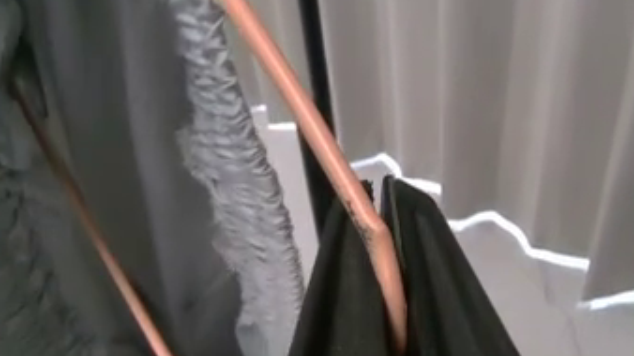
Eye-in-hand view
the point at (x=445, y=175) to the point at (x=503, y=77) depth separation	0.21 m
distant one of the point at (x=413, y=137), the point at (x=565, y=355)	The point at (x=413, y=137)
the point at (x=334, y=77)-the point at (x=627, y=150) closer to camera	The point at (x=627, y=150)
